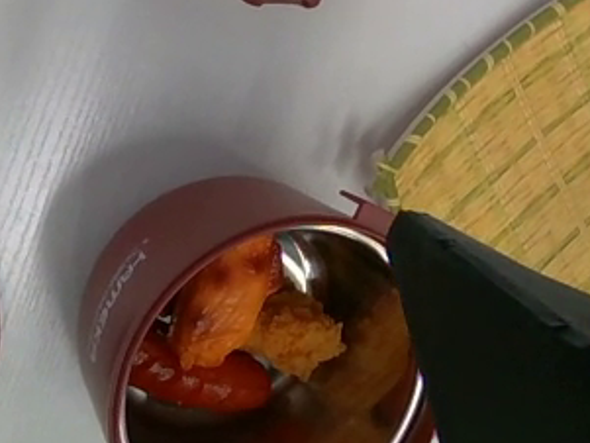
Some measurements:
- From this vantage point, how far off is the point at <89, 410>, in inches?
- ~14.7 inches
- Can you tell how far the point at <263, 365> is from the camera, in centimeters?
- ~39.2 centimeters
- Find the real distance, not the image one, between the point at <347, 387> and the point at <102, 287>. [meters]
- ~0.132 meters
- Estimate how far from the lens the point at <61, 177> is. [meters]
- ~0.336 meters
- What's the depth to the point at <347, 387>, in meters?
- ~0.379 meters
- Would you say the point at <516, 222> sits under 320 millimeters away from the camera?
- no
